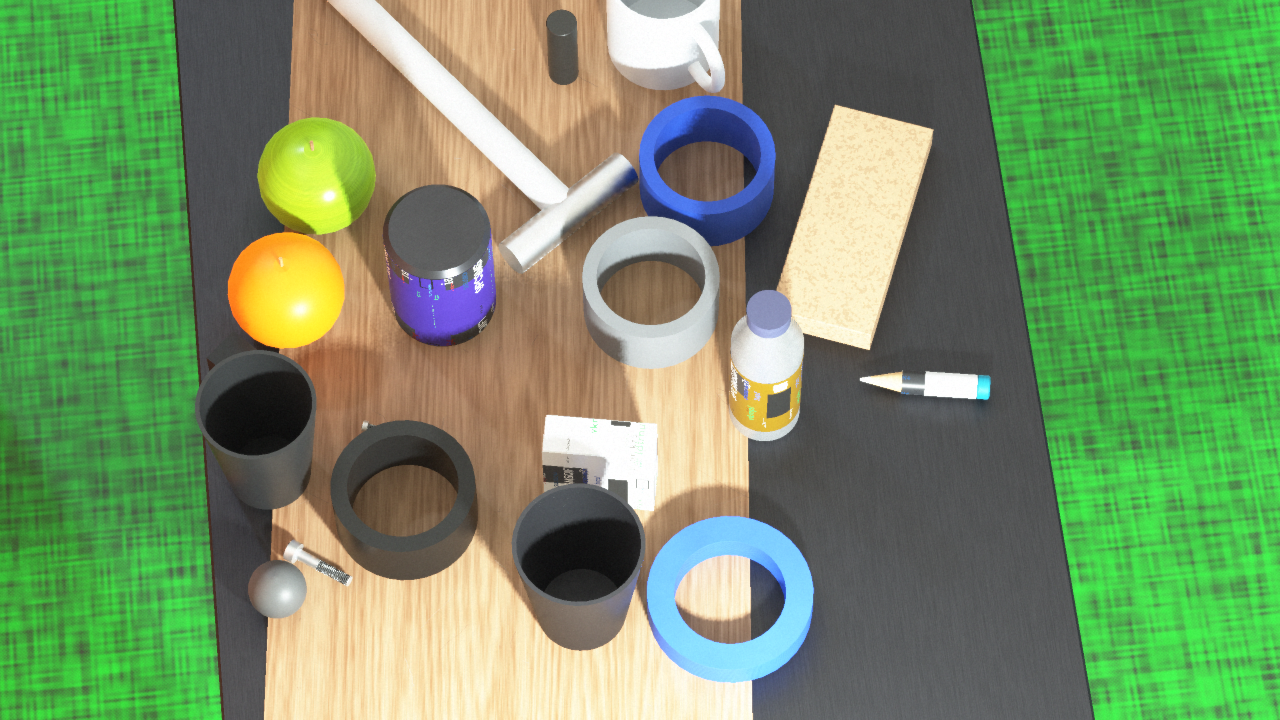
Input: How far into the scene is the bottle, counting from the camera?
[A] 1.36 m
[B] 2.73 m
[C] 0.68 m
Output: B
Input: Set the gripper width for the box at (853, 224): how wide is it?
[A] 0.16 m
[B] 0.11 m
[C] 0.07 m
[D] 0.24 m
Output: C
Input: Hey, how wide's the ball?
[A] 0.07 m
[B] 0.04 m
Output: B
